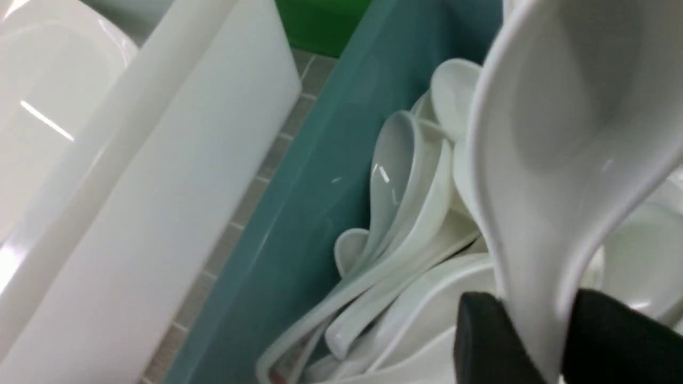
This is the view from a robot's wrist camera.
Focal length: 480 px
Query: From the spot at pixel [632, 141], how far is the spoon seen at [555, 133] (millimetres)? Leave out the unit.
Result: 19
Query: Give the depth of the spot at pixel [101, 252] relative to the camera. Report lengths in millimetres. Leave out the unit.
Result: 233
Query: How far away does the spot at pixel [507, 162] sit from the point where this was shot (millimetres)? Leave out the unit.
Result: 105
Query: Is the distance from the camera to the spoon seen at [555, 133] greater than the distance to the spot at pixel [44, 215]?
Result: no
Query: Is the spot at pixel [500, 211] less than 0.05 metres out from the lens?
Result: no
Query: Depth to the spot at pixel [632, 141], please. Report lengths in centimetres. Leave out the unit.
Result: 10.9
